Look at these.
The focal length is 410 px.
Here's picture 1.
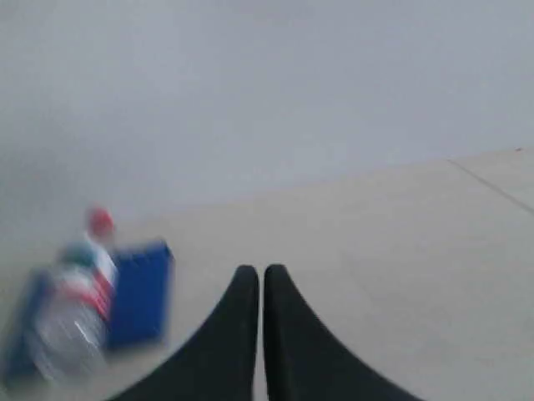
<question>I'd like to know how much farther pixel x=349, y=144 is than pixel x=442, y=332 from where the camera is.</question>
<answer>0.294 m</answer>
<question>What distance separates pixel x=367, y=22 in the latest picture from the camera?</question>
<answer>0.587 m</answer>
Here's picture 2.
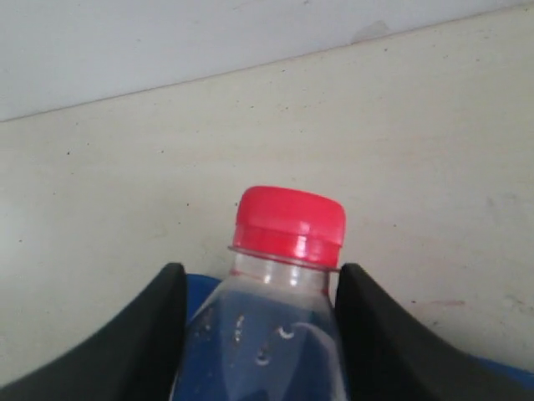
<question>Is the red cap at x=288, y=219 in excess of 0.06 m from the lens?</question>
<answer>yes</answer>
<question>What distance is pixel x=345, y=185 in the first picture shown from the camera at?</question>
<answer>0.705 m</answer>
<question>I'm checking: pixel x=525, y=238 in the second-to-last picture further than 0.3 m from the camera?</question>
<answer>yes</answer>
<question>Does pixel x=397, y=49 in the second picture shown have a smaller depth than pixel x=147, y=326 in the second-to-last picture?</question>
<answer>yes</answer>
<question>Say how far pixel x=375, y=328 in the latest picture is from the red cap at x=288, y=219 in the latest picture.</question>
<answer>0.030 m</answer>
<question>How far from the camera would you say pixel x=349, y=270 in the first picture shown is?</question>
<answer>0.495 m</answer>
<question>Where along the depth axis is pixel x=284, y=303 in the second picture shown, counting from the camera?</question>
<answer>0.094 m</answer>
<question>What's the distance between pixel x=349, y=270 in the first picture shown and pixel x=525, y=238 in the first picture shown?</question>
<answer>0.196 m</answer>
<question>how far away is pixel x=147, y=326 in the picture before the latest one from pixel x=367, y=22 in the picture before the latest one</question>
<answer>0.489 m</answer>
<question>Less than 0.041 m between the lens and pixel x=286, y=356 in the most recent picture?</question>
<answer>no</answer>
